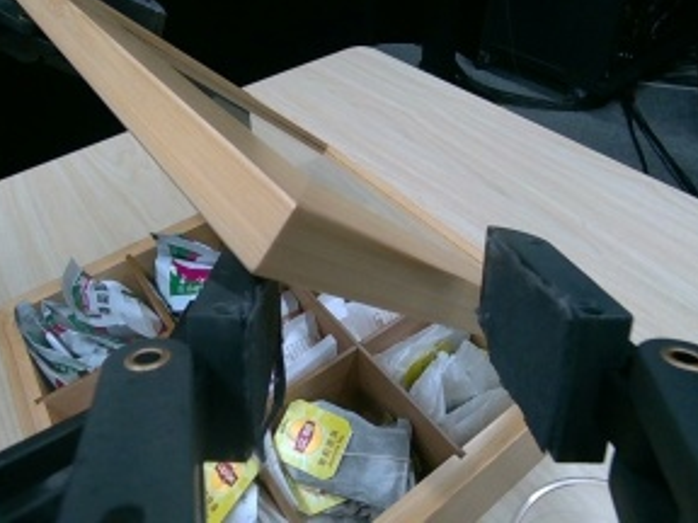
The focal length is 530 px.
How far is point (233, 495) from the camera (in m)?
0.21
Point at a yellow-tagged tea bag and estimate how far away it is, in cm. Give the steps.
Pixel: (313, 432)
Opposite edges: (281, 425), (343, 453)
Apparent size = √((343 − 281)² + (453 − 425)²) = 68 px
Actual size ≈ 3.1 cm
Depth = focal length × actual size / apparent size = 530 × 3.1 / 68 = 24.2 cm
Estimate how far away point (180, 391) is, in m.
0.06
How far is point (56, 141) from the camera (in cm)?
104.8
